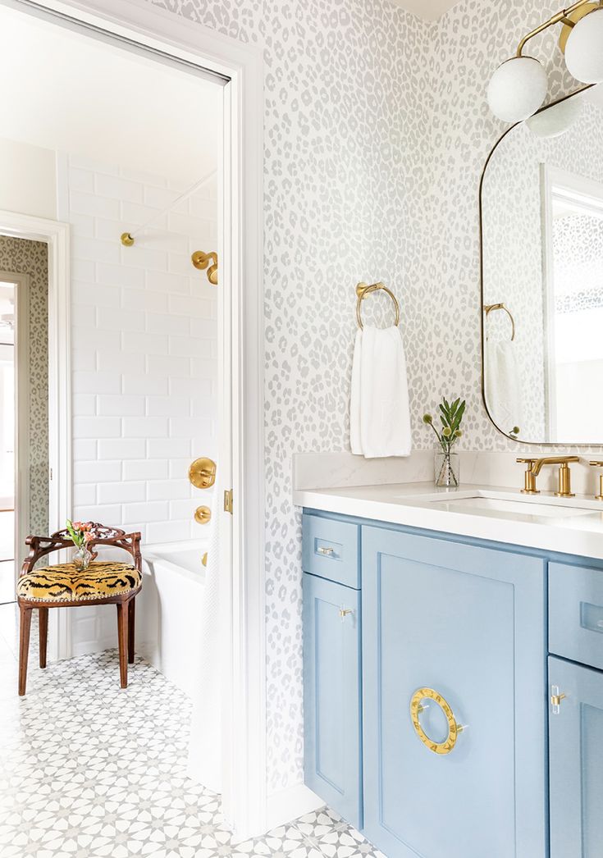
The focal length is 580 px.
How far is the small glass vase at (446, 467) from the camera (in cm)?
188.6
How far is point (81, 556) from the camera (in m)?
2.785
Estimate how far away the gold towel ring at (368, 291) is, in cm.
189.2
